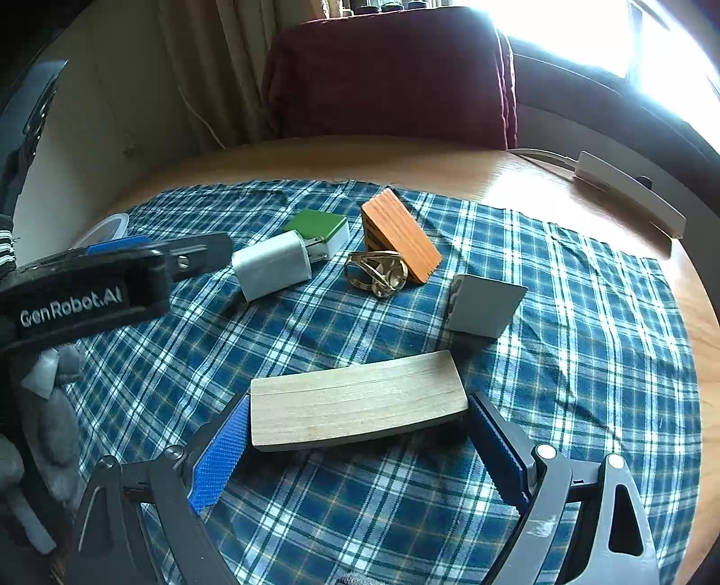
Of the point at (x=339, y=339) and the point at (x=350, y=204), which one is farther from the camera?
the point at (x=350, y=204)
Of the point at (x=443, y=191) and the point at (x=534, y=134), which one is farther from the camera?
the point at (x=534, y=134)
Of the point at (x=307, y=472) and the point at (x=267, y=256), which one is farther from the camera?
the point at (x=267, y=256)
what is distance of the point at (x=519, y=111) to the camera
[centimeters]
37.3 centimeters
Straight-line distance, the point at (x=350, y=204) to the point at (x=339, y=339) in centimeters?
13.3 centimeters
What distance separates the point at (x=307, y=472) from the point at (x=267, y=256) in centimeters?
11.7 centimeters
